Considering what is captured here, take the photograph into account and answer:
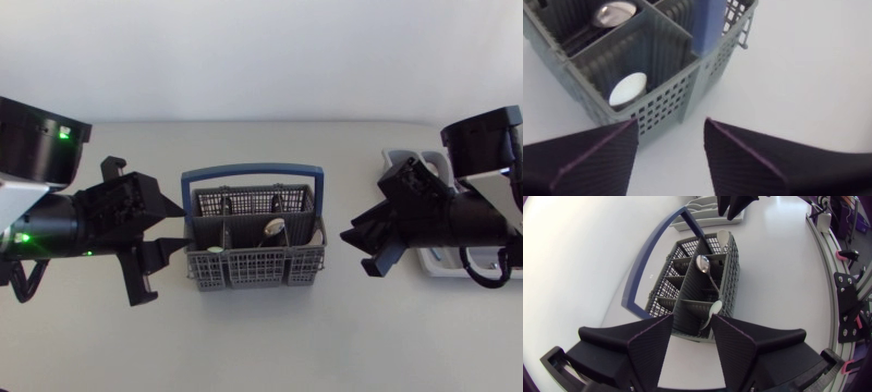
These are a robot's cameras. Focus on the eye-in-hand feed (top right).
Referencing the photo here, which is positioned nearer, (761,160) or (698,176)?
(761,160)

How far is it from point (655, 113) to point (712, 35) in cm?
7.1

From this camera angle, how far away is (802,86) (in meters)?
0.315

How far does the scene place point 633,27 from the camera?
18.7 centimetres

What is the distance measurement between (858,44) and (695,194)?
0.353 metres

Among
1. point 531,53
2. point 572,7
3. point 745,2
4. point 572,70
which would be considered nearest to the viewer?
point 572,70

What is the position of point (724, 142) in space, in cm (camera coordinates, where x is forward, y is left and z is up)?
(9.3, -1.0, -1.6)

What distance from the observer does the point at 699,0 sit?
5.14 inches

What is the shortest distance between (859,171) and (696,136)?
0.222 metres

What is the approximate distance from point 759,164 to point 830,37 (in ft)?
1.241

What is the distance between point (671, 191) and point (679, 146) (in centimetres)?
4.7

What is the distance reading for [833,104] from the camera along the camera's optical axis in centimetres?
31.0

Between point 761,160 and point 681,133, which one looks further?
point 681,133

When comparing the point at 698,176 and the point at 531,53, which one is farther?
the point at 531,53

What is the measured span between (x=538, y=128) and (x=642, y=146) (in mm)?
113

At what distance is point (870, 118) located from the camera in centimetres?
30.9

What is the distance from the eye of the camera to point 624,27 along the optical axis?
180 mm

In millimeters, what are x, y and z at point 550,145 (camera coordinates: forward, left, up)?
(67, 42, -15)

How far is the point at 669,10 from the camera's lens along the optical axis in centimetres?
20.8

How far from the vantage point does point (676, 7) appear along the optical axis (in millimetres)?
212

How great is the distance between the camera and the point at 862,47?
1.228ft

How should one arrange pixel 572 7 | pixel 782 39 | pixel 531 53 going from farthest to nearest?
1. pixel 782 39
2. pixel 531 53
3. pixel 572 7

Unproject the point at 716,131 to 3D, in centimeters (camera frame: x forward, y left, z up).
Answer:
(10.2, -0.7, -1.3)
